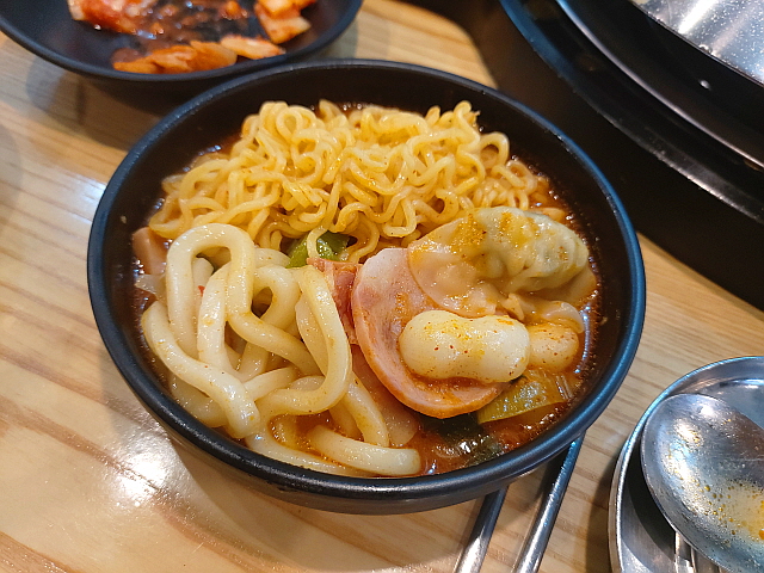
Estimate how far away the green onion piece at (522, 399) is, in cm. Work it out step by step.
Edge pixels: (476, 414), (567, 388)
True size ≈ 2.7 cm
Size in the image = √((567 − 476)² + (414 − 388)²) = 95 px
Focal length ≈ 550 px
Distance = focal length × true size ÷ size in the image = 550 × 2.7 ÷ 95 = 15.6 cm
